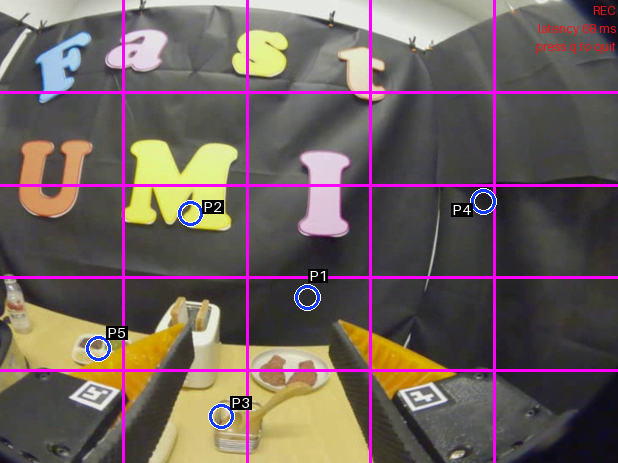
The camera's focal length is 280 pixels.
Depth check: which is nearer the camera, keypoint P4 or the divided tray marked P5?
divided tray marked P5
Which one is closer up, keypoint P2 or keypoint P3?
keypoint P3
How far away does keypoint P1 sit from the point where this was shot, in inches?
35.0
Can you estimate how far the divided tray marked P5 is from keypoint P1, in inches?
26.0
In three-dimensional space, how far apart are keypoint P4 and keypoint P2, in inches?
37.7
